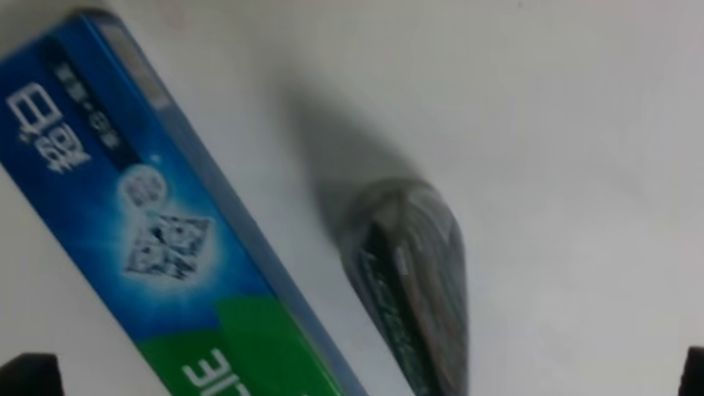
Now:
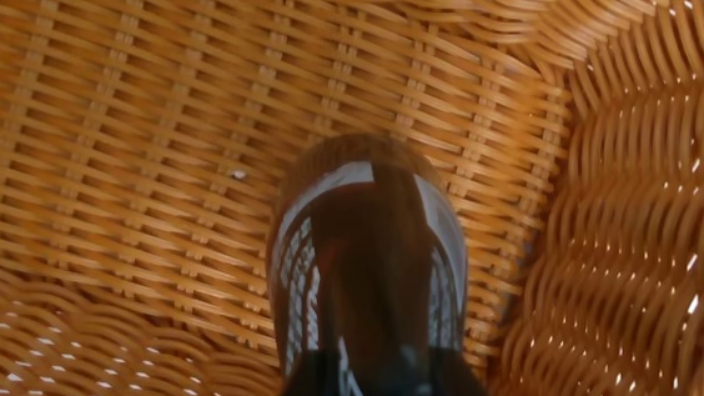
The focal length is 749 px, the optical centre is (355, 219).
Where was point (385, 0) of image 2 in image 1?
out of view
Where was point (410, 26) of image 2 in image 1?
out of view
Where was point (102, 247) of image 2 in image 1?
out of view
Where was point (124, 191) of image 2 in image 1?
out of view
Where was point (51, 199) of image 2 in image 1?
out of view
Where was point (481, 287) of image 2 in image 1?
out of view
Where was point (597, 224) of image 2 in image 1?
out of view
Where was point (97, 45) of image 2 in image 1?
out of view
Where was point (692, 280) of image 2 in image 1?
out of view
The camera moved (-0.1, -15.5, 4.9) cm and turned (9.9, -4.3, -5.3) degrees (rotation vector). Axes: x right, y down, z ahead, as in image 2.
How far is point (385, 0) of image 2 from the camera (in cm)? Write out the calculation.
In image 1: out of view, so can't triangulate
Estimated depth: about 22.3 cm
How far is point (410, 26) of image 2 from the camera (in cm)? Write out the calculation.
In image 1: out of view, so can't triangulate
Estimated depth: about 22.7 cm
